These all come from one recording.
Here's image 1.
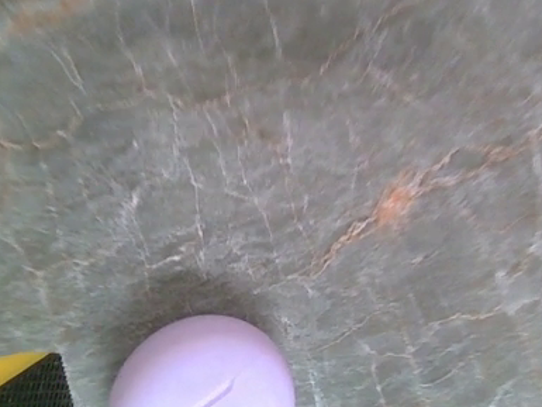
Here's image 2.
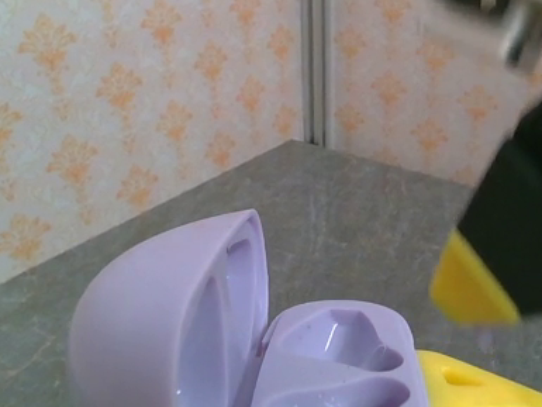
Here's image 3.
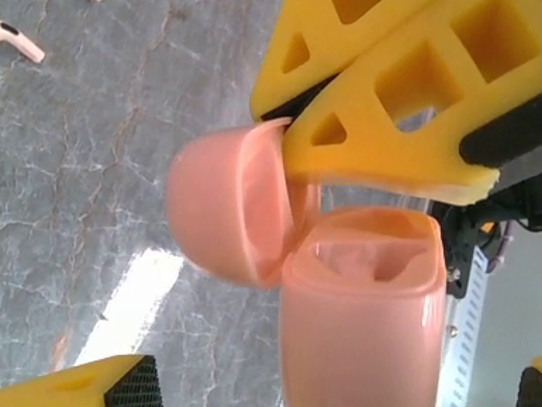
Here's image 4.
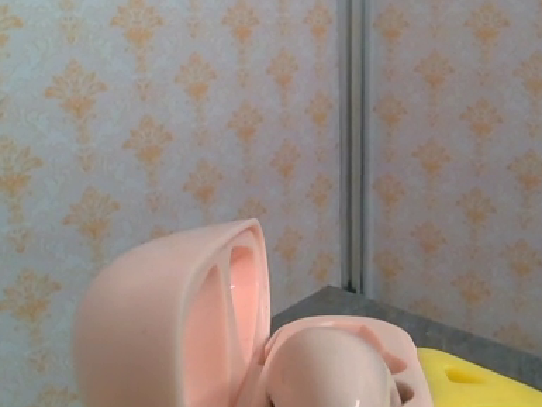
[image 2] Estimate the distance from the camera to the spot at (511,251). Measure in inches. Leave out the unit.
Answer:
6.5
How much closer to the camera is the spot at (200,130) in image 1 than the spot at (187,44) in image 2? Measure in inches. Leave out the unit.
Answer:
21.1
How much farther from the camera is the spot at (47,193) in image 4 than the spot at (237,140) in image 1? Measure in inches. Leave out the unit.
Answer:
15.0
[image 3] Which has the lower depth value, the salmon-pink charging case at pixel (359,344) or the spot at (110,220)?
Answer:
salmon-pink charging case at pixel (359,344)
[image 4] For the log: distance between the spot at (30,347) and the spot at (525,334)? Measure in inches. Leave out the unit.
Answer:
23.9
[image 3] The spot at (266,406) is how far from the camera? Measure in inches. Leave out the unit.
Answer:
12.8
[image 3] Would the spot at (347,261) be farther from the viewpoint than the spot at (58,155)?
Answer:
no
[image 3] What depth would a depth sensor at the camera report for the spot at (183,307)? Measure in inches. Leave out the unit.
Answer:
11.5
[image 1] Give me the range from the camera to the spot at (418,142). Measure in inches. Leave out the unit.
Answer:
7.1
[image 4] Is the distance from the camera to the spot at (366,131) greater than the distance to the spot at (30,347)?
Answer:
yes
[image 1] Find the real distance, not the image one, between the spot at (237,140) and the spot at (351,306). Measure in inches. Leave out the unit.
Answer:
2.5
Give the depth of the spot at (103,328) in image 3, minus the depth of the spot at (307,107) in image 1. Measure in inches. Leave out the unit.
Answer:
3.7
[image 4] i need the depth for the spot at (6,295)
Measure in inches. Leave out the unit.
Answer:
21.1
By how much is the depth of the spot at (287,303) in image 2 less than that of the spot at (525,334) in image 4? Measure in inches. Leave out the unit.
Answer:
8.1
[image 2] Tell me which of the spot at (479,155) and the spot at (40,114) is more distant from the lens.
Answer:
spot at (479,155)
